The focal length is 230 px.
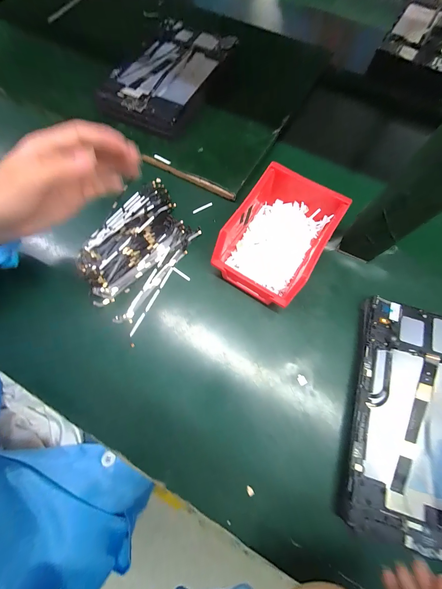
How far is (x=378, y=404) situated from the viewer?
0.832 ft

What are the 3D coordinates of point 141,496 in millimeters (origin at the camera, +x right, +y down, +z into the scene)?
(-144, 367, 421)

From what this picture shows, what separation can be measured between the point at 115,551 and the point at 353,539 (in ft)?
1.277

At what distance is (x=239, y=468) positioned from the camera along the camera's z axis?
0.252m

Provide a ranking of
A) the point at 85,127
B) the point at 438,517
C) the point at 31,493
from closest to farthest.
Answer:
the point at 85,127 < the point at 438,517 < the point at 31,493

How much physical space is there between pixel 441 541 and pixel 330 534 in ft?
0.327

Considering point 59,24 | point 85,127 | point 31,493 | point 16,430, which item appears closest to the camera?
point 85,127

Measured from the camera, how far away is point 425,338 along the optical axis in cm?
27.6

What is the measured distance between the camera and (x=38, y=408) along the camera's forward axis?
0.389 m

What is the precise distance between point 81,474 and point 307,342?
0.372 m

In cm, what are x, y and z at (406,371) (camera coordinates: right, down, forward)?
(21.1, 8.8, 26.5)

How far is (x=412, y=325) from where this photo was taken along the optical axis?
279 millimetres

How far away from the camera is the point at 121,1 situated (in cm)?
51.0

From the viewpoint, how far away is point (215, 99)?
395 millimetres

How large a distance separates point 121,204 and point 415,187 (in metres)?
0.353

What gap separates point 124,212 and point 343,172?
0.343 metres

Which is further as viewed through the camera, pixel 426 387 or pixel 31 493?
pixel 31 493

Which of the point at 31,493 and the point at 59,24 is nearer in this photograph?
the point at 31,493

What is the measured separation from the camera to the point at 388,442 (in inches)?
9.52

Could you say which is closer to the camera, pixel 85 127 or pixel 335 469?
pixel 85 127

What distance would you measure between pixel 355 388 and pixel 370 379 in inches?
0.78

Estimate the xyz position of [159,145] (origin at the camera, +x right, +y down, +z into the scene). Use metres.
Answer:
(-0.096, -0.235, 0.365)

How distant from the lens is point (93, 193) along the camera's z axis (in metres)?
0.251
